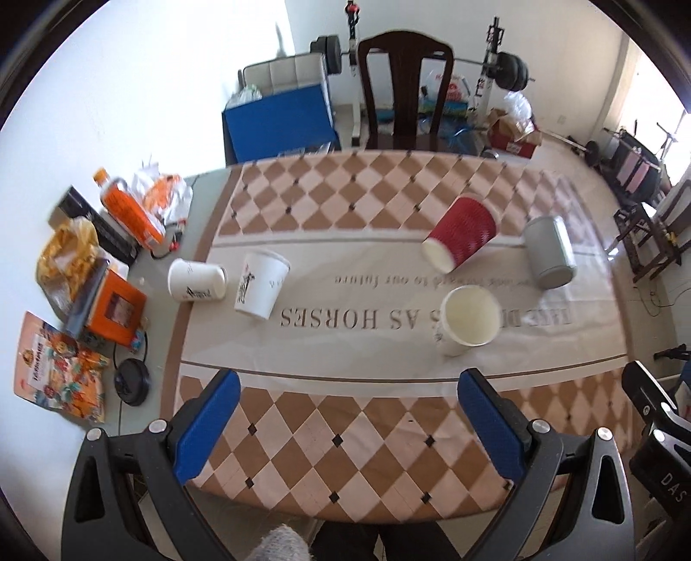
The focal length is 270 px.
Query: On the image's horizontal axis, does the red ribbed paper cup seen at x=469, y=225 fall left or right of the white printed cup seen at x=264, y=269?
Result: right
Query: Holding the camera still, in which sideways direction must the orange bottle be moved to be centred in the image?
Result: right
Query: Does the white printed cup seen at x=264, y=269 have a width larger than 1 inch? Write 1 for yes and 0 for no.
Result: 1
